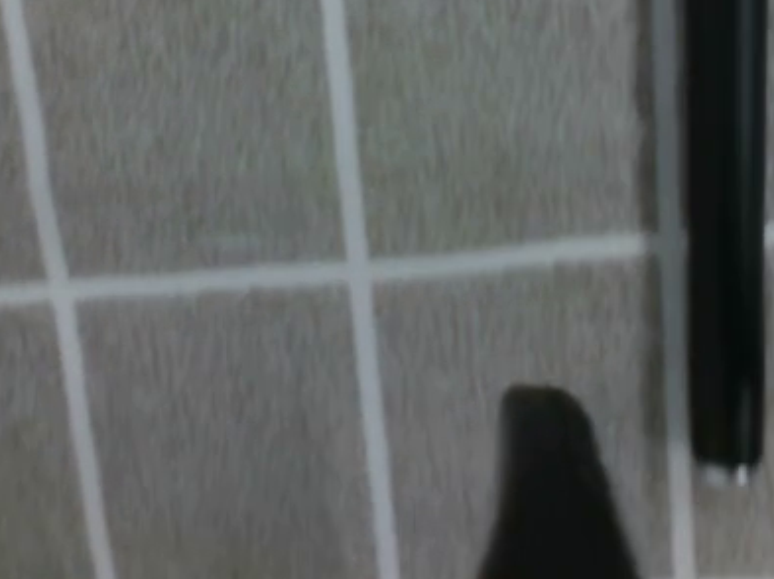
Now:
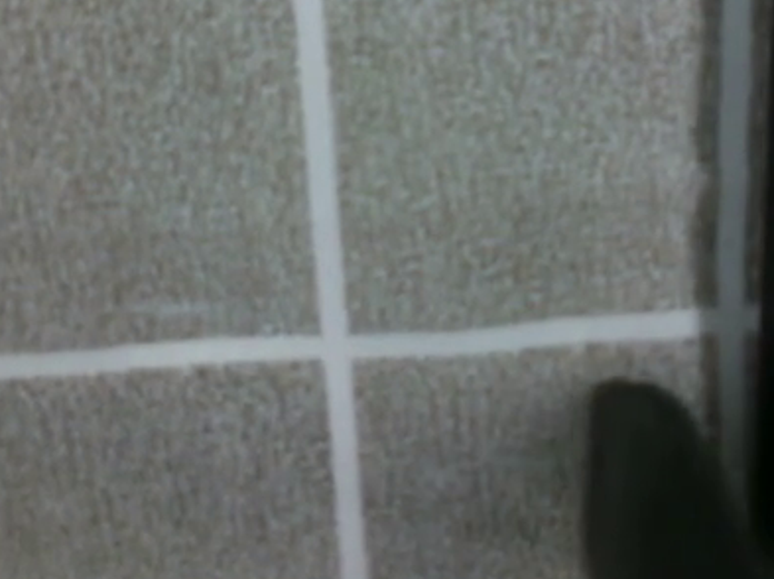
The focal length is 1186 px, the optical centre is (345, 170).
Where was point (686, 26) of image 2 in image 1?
[623, 9]
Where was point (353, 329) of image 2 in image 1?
[372, 255]
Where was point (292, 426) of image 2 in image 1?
[325, 338]
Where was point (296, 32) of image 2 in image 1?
[324, 20]
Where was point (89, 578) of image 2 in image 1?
[173, 458]
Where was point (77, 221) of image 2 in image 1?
[161, 170]
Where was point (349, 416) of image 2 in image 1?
[374, 327]
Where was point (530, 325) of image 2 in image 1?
[516, 253]
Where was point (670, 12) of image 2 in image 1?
out of view
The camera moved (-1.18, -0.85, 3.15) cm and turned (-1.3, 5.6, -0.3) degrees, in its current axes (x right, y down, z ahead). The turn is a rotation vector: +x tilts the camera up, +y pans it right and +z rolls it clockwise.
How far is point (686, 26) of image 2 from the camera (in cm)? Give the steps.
Match in image 1: (623, 9)
Lens distortion: small
With the camera's turn undone = (623, 9) rotated by (1.3, -5.6, 0.3) degrees = (505, -14)
Disparity in x = 505 - 686 = -181 px
Pixels from centre = 505 - 345 = 160 px
Depth = (focal length * move right - pixels from centre * move ahead) / disparity = (1186 * (-1.18) - 160 * 3.15) / (-181) = (-1399.48 - 504) / (-181) = -1903.48 / (-181) = 10.5 cm
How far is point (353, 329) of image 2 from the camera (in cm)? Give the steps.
Match in image 1: (372, 255)
Lens distortion: small
With the camera's turn undone = (372, 255) rotated by (1.3, -5.6, 0.3) degrees = (256, 228)
Disparity in y = 228 - 329 = -101 px
Pixels from centre = 228 - 170 = 58 px
Depth = (focal length * move down - pixels from centre * move ahead) / disparity = (1186 * (-0.85) - 58 * 3.15) / (-101) = (-1008.1 - 182.7) / (-101) = -1190.8 / (-101) = 11.8 cm
